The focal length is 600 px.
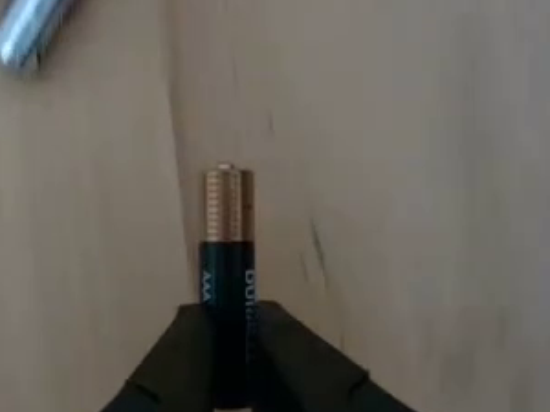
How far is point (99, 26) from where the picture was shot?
6.02 inches

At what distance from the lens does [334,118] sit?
0.497 ft

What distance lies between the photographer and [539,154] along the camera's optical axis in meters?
0.152

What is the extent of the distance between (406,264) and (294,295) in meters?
0.027

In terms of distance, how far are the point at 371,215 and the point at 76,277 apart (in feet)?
0.245

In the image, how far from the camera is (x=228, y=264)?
0.105 metres

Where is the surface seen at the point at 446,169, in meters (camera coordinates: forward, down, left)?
(0.151, -0.008, -0.039)

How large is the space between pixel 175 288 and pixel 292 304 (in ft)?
0.095

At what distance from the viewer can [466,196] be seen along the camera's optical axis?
5.92 inches

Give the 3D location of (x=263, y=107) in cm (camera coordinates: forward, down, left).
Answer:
(15.1, -2.5, 0.4)

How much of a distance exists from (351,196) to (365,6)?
0.048m

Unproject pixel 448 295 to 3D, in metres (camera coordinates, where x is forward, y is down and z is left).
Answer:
(0.147, 0.021, -0.039)

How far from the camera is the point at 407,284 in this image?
0.147 m

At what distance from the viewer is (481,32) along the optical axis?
15.5 centimetres

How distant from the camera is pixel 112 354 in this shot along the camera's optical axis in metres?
0.143

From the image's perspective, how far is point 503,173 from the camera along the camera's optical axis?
15.1cm

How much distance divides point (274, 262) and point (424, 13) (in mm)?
71
